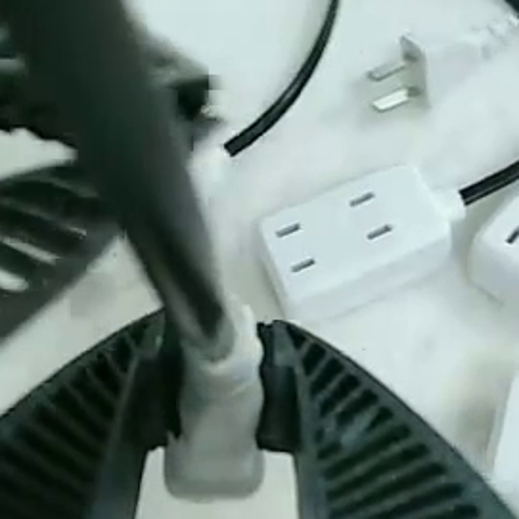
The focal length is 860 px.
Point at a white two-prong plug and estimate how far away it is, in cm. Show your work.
Pixel: (211, 431)
Edges: (180, 402), (263, 402)
Apparent span = 263 − 180 = 83 px
Actual span ≈ 1.2 cm
Depth = focal length × actual span ÷ apparent span = 860 × 1.2 ÷ 83 = 12.4 cm
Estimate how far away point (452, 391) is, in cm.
22.7
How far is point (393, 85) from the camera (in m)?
0.284
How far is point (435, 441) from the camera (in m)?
0.100
